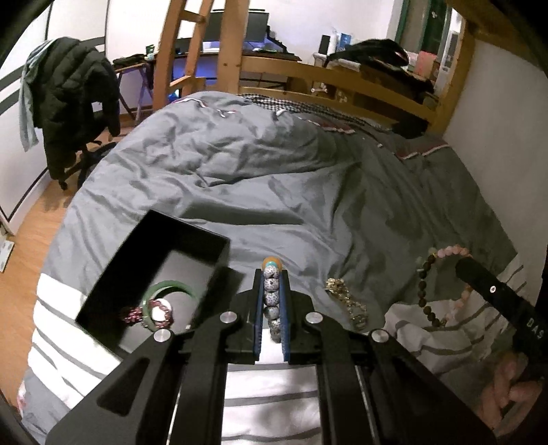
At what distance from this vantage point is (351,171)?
441mm

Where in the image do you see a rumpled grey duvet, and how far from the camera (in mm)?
(274, 178), 370 mm

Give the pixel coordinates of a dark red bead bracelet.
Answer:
(134,315)

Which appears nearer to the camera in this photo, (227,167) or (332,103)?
(227,167)

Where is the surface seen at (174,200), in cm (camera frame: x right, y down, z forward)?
(-15.9, -4.5, 31.9)

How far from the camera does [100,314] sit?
6.57 inches

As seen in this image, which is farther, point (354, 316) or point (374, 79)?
point (374, 79)

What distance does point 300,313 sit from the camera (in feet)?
0.27

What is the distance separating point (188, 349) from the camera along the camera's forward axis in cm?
6.4

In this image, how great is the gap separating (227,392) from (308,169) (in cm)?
40.3

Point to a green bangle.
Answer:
(164, 285)

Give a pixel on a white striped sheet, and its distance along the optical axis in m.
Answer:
(267, 397), 0.167 m

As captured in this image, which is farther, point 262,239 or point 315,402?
point 262,239

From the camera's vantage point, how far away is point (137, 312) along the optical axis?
0.21m

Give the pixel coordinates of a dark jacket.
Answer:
(69, 96)

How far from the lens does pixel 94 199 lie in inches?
11.28

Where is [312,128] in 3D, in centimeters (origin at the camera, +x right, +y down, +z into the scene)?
(9.2, -22.2, 43.1)

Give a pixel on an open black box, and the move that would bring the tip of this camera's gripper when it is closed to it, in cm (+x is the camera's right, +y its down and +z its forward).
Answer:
(178, 239), offset (-12.5, -1.8, 13.6)

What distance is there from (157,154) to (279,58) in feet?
5.19

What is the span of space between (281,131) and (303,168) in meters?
0.09

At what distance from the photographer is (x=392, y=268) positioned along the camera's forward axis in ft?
0.99

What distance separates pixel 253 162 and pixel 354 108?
0.74 meters

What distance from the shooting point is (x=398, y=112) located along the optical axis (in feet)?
2.70
